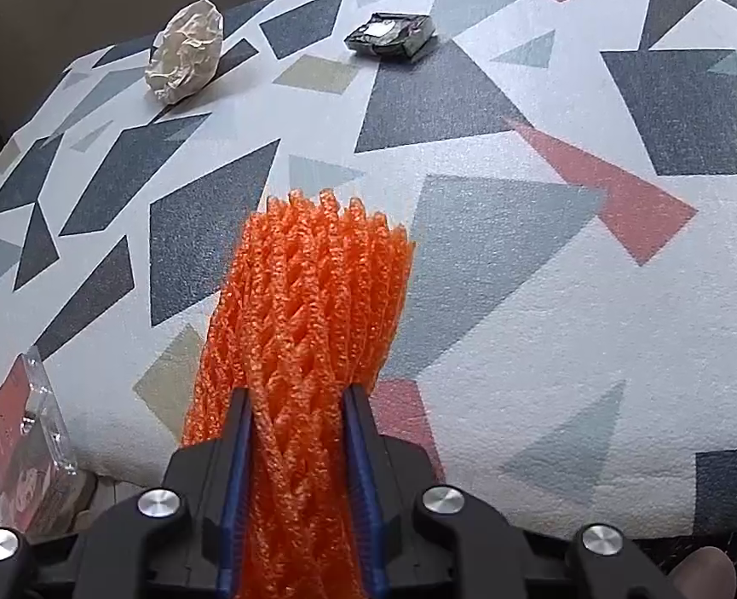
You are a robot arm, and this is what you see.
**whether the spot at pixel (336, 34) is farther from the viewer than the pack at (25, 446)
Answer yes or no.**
Yes

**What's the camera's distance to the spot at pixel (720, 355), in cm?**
Approximately 19.5 cm

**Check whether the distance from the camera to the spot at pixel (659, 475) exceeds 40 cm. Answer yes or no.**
No

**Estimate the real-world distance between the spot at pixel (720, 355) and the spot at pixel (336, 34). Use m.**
Approximately 0.434 m

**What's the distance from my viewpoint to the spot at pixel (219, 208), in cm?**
Approximately 35.2 cm

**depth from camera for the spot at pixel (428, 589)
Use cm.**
Approximately 6.9 cm

